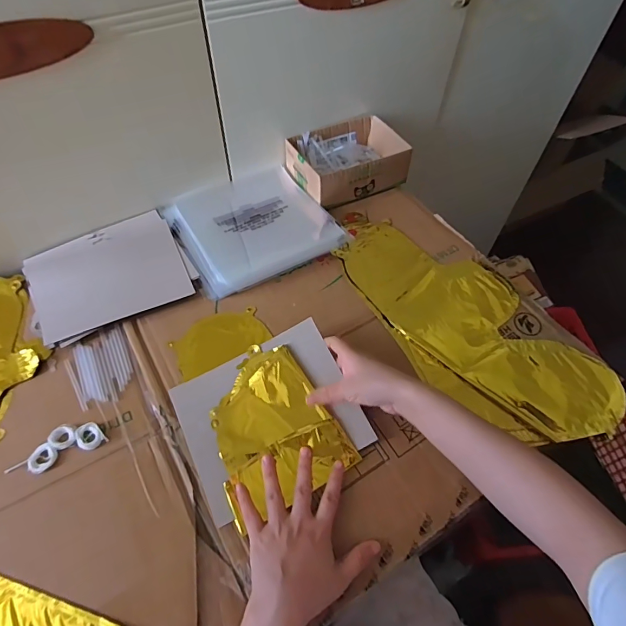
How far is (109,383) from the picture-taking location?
518 mm

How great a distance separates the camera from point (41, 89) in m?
0.535

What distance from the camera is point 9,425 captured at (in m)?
0.492

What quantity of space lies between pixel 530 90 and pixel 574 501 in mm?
1158

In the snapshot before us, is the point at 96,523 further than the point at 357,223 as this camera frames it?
No

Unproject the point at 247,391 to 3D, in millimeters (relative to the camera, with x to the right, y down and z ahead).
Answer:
(-77, 92, 500)

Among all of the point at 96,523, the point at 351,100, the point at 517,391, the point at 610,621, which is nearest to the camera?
the point at 610,621

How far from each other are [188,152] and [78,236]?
21.4 centimetres

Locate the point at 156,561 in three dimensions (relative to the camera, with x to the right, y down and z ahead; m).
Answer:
(-0.152, 0.242, 0.420)

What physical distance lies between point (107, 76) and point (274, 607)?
0.654 meters

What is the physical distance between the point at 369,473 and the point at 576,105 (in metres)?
1.786

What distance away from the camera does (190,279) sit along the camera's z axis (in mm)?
600

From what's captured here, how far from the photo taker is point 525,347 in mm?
563

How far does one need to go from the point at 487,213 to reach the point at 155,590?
1.430 meters

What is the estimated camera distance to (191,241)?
2.074ft

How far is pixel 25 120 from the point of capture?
0.543m

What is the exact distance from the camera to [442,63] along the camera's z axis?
75.3cm

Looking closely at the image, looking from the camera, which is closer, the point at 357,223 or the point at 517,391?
the point at 517,391

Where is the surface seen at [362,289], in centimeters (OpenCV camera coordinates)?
(7.3, -3.5, 60.9)

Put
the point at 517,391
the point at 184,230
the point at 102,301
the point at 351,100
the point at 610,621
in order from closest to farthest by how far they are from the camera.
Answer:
the point at 610,621 < the point at 517,391 < the point at 102,301 < the point at 184,230 < the point at 351,100

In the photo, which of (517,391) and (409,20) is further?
(409,20)

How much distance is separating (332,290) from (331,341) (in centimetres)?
11.9

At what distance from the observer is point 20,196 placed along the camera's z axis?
58.3 centimetres
